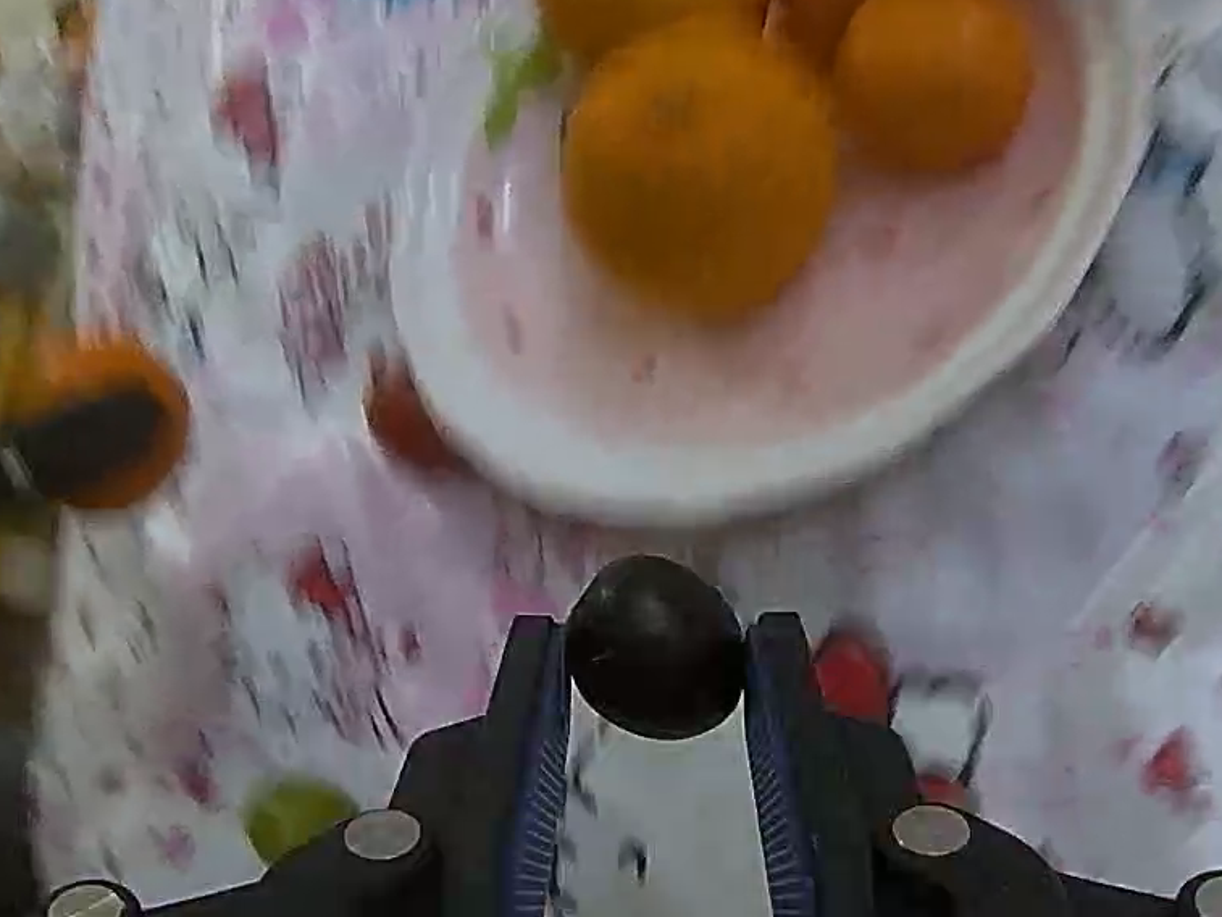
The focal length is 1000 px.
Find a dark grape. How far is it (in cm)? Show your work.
Location: (656, 646)
Opposite edges: (607, 720), (709, 585)
Size in the image = √((709 - 607)² + (720 - 585)²) = 169 px
Real size ≈ 2.1 cm
Depth = focal length · real size / size in the image = 1000 · 2.1 / 169 = 12.4 cm
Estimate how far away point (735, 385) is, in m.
0.224
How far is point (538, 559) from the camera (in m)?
0.237
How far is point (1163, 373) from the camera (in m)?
0.169
